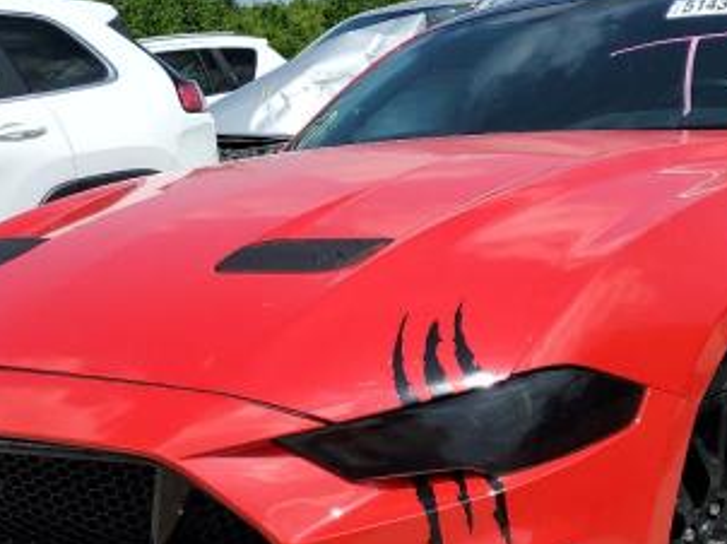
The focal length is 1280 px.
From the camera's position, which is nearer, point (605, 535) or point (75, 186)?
point (605, 535)

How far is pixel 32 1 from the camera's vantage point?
5729 mm

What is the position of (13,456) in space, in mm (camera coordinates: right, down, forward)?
(-562, 296, 2045)

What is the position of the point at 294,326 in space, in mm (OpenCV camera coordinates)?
(-108, 86, 2017)

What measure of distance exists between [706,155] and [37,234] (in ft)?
4.84

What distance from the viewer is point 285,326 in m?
2.02

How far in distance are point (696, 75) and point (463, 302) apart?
1440 mm

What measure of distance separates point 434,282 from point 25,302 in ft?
2.64

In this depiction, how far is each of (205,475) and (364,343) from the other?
32 centimetres

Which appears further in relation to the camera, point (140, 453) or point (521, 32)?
point (521, 32)

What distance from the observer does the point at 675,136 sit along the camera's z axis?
2.94 metres

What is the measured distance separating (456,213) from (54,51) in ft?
12.1

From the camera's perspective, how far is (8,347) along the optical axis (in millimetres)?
2217

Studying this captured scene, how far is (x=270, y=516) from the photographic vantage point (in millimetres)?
1792

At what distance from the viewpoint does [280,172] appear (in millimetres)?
3102

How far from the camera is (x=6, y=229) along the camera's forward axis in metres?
3.05

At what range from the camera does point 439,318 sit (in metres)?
1.99

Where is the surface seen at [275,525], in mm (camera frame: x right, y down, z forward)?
(-124, 358, 1789)

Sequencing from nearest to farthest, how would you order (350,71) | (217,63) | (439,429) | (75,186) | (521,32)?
1. (439,429)
2. (521,32)
3. (75,186)
4. (350,71)
5. (217,63)

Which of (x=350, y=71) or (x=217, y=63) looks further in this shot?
(x=217, y=63)

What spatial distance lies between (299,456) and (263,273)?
49 cm

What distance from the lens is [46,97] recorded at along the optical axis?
5.47 meters

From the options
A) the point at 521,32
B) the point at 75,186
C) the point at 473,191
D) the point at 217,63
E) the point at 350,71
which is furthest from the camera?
the point at 217,63
